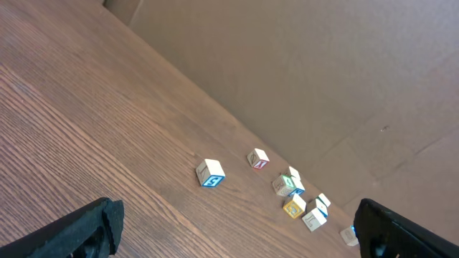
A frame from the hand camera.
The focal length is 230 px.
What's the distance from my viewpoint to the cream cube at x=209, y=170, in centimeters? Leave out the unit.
34.6
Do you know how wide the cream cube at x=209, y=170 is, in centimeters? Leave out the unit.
3.9
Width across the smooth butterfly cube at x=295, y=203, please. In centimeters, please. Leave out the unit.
3.7
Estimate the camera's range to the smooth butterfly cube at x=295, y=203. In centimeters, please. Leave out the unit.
44.4
